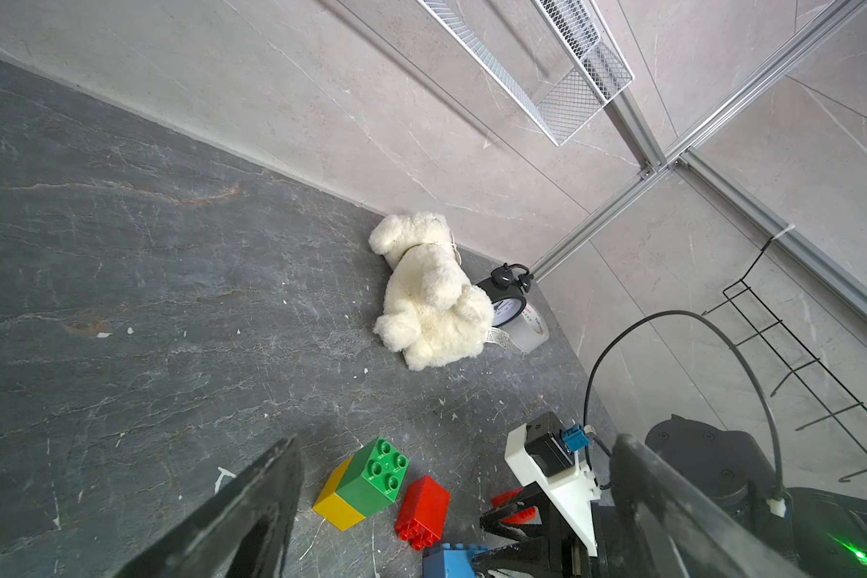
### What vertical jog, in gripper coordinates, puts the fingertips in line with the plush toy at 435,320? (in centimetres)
The TCP, moving up or down in the gripper frame to center on the plush toy at 435,320, needs to go 15.0 cm down.

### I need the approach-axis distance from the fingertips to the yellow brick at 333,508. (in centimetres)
The yellow brick at 333,508 is 8.8 cm ahead.

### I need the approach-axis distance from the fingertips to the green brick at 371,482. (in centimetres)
The green brick at 371,482 is 8.1 cm ahead.

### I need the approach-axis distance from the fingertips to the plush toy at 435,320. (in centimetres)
The plush toy at 435,320 is 29.0 cm ahead.

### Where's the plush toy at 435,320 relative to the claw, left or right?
Confirmed: left.

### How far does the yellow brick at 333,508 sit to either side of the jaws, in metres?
For the yellow brick at 333,508: 0.097 m to the left.

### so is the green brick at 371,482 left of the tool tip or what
Yep.

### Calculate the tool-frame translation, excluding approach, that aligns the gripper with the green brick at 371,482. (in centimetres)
The sideways and vertical offset from the gripper's axis to the green brick at 371,482 is 6.0 cm to the left and 13.9 cm down.

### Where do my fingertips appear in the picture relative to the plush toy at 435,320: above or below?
In the picture, the fingertips are below the plush toy at 435,320.

